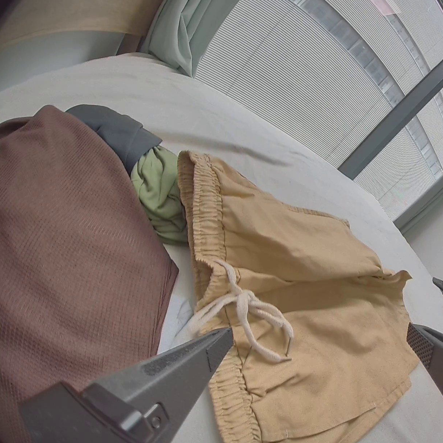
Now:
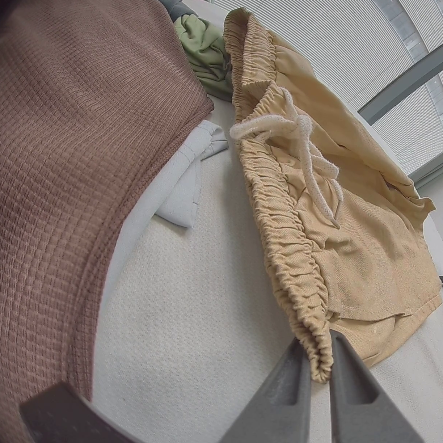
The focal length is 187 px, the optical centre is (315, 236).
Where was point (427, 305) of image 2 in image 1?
[393, 394]
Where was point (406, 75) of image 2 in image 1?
[385, 121]
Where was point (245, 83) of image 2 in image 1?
[197, 256]
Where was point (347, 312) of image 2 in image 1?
[290, 433]
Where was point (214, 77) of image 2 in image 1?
[175, 228]
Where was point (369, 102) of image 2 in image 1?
[355, 151]
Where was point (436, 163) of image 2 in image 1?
[425, 198]
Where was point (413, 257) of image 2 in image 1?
[382, 346]
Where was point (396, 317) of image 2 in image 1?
[349, 422]
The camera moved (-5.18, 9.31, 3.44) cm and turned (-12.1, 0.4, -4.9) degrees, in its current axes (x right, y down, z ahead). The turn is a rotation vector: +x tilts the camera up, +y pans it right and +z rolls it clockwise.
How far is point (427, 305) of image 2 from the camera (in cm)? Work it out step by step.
Match in image 1: (393, 394)
Lens distortion: too large to triangulate
Estimated depth ~ 21.3 cm
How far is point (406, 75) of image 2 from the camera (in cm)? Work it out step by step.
Match in image 1: (385, 121)
Lens distortion: too large to triangulate
Estimated depth ~ 101.4 cm
